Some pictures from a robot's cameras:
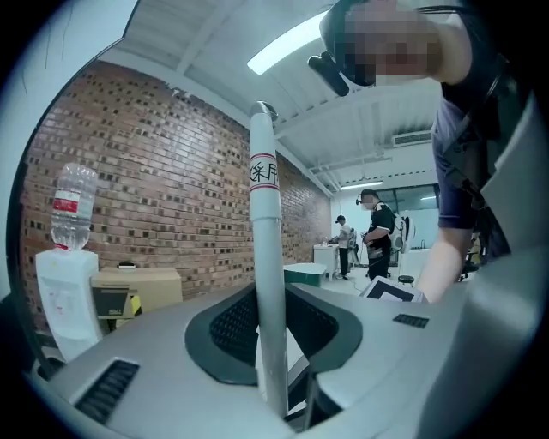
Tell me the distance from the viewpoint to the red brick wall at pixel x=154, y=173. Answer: Looks like 77 cm.
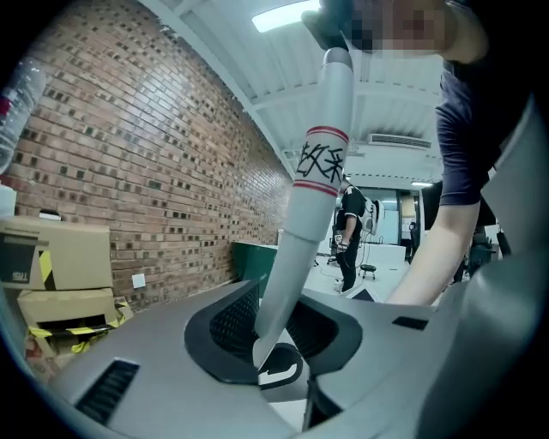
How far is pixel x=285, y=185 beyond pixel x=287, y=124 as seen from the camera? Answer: Just about 112 cm.
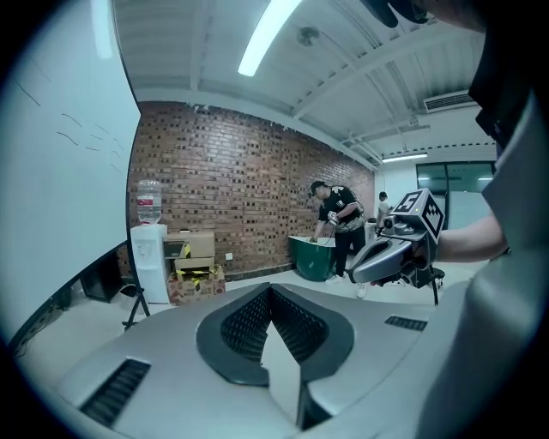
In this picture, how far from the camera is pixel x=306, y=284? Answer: I'd say 167 cm.
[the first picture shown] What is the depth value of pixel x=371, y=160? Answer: About 239 cm from the camera.
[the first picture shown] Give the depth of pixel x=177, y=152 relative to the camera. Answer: Roughly 91 cm from the viewpoint.
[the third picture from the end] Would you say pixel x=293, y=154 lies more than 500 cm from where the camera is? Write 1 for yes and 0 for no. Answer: 0
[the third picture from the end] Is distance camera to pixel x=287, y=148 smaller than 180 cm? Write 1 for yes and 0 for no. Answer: 0
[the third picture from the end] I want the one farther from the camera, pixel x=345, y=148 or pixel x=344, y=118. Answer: Pixel x=345, y=148, I'd say.
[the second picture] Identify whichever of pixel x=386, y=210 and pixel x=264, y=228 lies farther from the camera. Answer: Pixel x=386, y=210, by depth.
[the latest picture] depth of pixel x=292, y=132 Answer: 196 cm or so.
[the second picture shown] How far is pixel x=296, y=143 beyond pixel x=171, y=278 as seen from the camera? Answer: Roughly 200 cm farther from the camera.
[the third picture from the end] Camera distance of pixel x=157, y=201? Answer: Looks like 80 cm.
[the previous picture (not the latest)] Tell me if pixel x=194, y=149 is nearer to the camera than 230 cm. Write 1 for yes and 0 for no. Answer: 1
